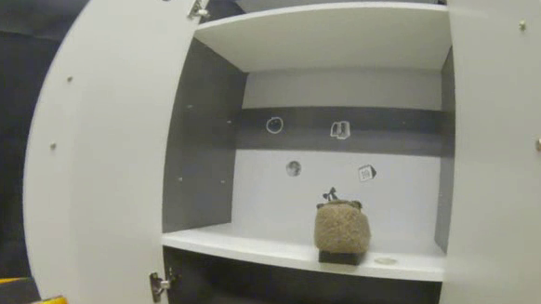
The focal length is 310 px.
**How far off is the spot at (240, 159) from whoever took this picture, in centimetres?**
76.9 cm

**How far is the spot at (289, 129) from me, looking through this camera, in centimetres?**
72.6 cm

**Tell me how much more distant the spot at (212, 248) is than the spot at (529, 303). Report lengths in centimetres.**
34.7 cm

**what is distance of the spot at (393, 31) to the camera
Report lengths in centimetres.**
46.4 cm

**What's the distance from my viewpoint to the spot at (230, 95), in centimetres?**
72.2 cm

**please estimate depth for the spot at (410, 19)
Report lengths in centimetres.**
41.2 cm

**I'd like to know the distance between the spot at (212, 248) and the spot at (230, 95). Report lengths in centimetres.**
43.2 cm

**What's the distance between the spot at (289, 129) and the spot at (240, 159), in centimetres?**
15.4 cm

